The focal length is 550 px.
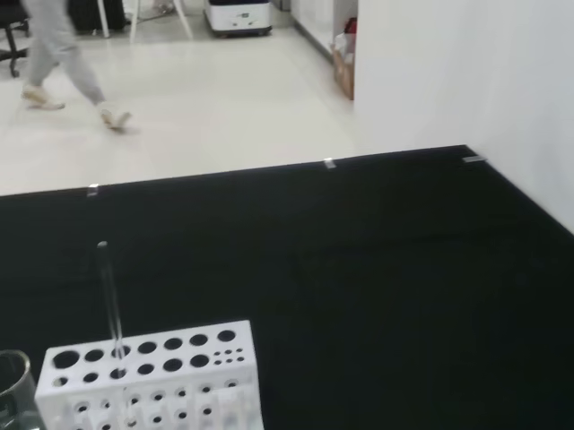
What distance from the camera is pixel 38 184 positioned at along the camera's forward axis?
7.913 ft

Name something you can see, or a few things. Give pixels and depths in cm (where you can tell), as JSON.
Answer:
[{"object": "thin glass rod", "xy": [110, 300]}, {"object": "white test tube rack", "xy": [148, 376], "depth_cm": 57.9}, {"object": "empty clear beaker", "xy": [13, 395]}]

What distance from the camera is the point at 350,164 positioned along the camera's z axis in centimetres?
121.5

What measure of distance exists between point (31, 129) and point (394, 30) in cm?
214.9

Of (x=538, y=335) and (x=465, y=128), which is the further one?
(x=465, y=128)

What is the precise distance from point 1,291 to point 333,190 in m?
0.615

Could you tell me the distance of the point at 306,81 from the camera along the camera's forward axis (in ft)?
11.835

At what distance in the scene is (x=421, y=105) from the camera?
150.4cm

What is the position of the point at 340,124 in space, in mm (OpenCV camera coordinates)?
(273, -499, 2969)

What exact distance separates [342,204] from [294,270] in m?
0.232

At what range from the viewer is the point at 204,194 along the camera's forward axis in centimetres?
110.4

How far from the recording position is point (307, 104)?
323.2cm

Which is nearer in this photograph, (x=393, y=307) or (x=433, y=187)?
(x=393, y=307)

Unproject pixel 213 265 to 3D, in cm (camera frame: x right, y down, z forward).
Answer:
(-12.6, 8.2, 89.6)

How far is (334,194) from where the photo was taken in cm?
109.6

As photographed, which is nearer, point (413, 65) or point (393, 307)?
point (393, 307)

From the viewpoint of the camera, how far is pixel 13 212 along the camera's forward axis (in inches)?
41.44

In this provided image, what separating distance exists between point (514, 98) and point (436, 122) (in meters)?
0.336
